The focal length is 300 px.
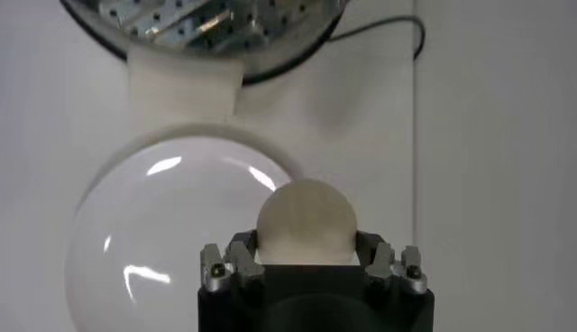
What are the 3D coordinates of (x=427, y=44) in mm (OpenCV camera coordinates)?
(235, -211, 506)

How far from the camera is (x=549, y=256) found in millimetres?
523

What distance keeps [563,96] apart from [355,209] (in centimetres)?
47.7

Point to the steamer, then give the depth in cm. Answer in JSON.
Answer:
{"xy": [217, 27], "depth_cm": 28.6}

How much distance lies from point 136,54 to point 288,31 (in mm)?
150

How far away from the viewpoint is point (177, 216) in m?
0.40

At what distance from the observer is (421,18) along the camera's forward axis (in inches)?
19.98

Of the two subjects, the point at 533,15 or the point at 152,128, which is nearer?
the point at 152,128

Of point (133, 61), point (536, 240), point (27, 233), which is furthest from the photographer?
point (536, 240)

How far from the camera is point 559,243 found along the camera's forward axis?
1.738 feet

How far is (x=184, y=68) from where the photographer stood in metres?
0.22

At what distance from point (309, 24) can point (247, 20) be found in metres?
0.06

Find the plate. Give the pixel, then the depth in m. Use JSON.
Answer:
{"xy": [153, 235], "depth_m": 0.389}

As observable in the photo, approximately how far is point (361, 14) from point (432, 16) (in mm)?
135

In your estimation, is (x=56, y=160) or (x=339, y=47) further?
(x=339, y=47)

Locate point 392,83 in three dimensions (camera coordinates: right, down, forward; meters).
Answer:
(0.166, -0.138, 0.486)

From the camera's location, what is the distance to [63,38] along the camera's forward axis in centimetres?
38.9

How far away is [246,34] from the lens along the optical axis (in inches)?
11.49

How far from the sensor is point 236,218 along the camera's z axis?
1.358 feet
